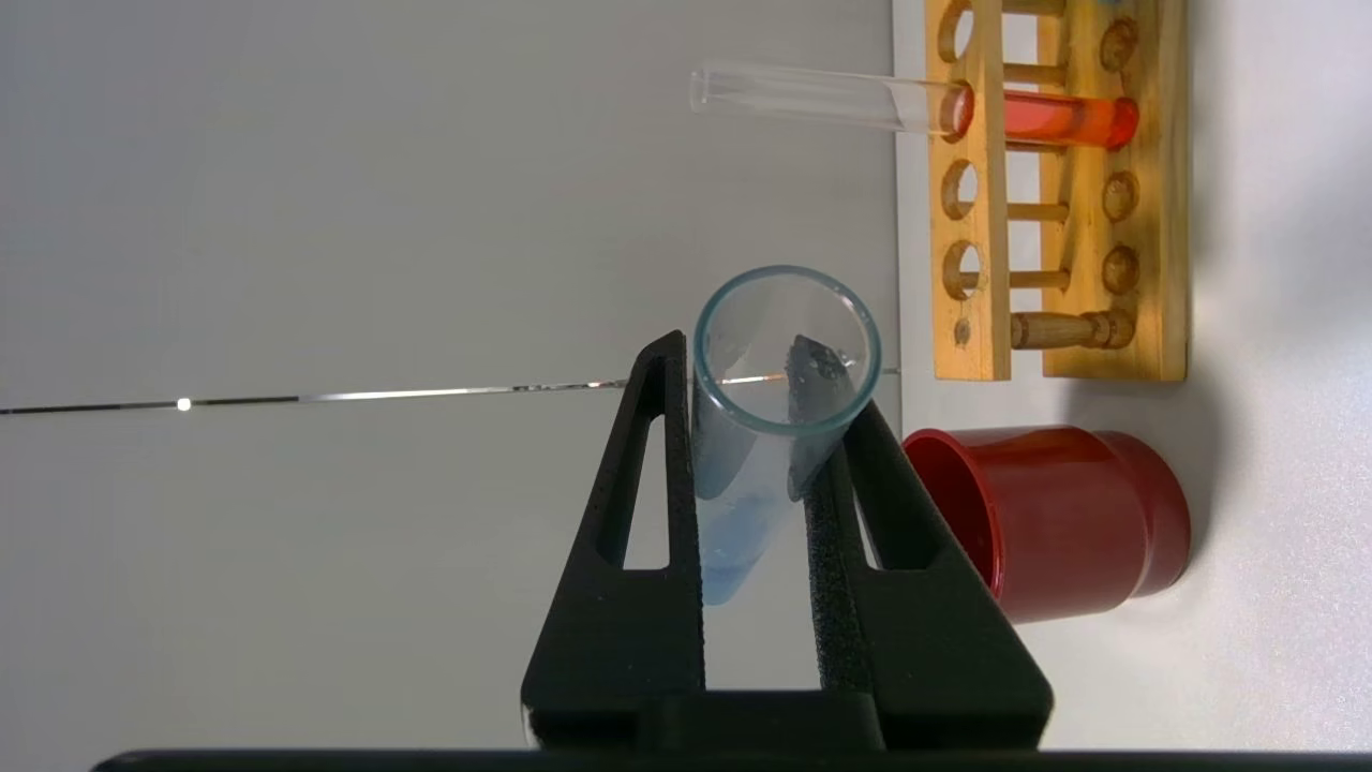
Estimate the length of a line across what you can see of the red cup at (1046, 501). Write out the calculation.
Actual size ≈ 7.5 cm
Endpoints: (1045, 426), (1049, 617)
Size in pixels = sqrt((1049 - 1045)^2 + (617 - 426)^2) = 191 px
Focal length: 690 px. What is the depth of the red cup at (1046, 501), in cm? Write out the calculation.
Depth = focal length * actual size / size in pixels = 690 * 7.5 / 191 = 27.1 cm
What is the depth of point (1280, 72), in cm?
22.9
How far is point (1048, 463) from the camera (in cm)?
26.5
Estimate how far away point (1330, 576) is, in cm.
22.2
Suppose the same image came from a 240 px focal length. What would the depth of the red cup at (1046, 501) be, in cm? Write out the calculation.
Depth = focal length * actual size / size in pixels = 240 * 7.5 / 191 = 9.4 cm
